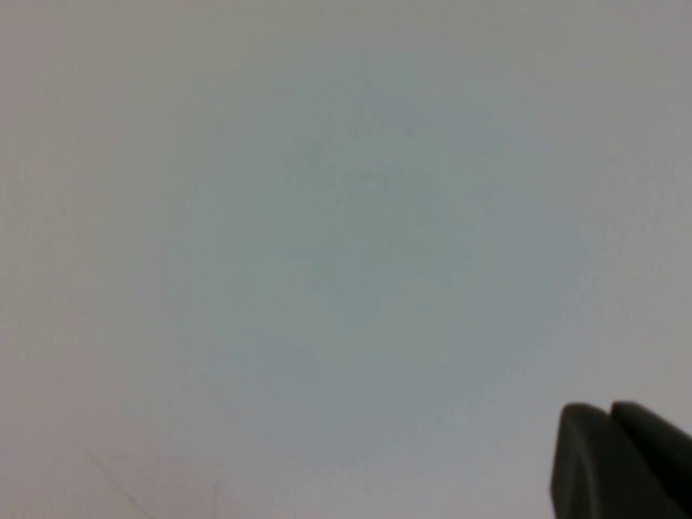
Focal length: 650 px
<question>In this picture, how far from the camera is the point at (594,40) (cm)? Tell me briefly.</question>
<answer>From the viewpoint of this photo, the point at (594,40) is 35.7 centimeters away.</answer>
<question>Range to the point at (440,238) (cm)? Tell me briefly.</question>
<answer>The point at (440,238) is at a depth of 36.5 centimeters.</answer>
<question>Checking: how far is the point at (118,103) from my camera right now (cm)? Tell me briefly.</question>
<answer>From the lens, the point at (118,103) is about 37.8 centimeters away.</answer>
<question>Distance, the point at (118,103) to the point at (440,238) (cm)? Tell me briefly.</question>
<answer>A string stretched from the point at (118,103) to the point at (440,238) would measure 19.9 centimeters.</answer>
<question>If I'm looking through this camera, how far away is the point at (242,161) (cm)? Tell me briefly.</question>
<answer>The camera sees the point at (242,161) at a depth of 37.3 centimeters.</answer>
